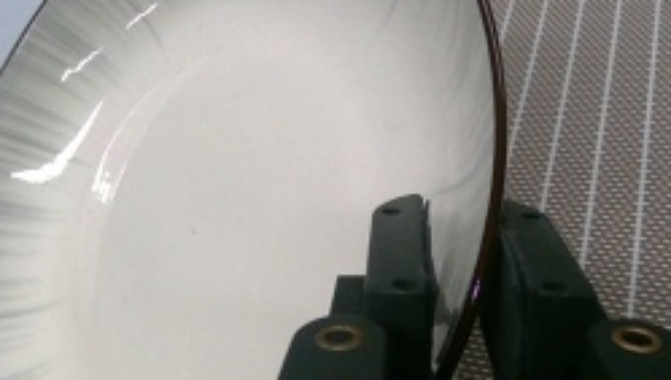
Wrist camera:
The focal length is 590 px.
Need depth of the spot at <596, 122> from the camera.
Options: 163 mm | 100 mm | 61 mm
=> 163 mm
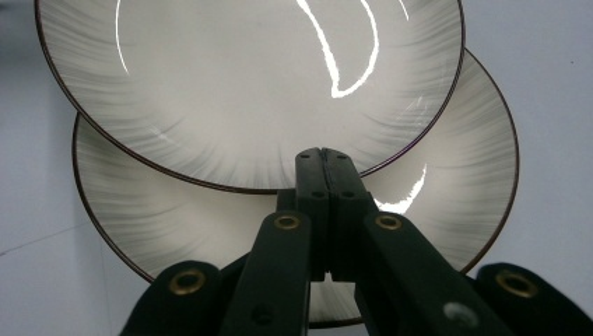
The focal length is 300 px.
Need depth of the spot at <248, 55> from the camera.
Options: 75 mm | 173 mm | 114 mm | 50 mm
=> 173 mm
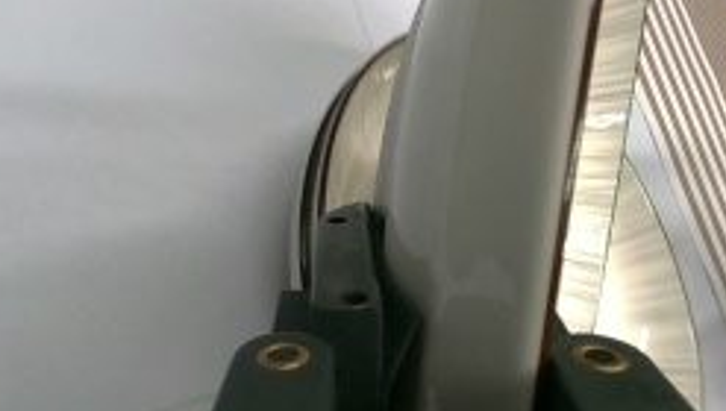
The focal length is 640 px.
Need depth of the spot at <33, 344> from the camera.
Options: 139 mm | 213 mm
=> 139 mm
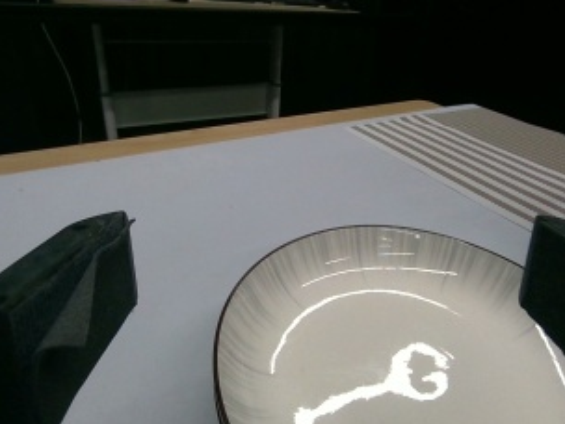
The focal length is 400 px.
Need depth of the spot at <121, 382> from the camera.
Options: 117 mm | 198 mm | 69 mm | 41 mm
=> 198 mm
